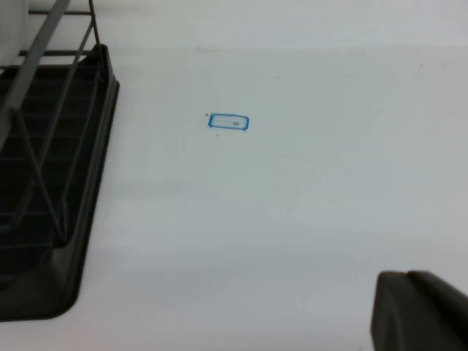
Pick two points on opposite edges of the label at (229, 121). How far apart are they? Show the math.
Real size ≈ 3.8 cm
Opposite edges: (209, 119), (248, 123)
Apparent size = sqrt((248 - 209)^2 + (123 - 119)^2) = 39 px
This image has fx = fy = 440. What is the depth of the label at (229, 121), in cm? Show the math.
Distance from the camera = focal length * real size / apparent size = 440 * 3.8 / 39 = 42.9 cm
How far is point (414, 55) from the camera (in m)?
0.517
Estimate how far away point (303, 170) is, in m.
0.371
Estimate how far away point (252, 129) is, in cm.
41.1
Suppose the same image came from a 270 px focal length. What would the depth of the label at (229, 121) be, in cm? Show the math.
Distance from the camera = focal length * real size / apparent size = 270 * 3.8 / 39 = 26.3 cm
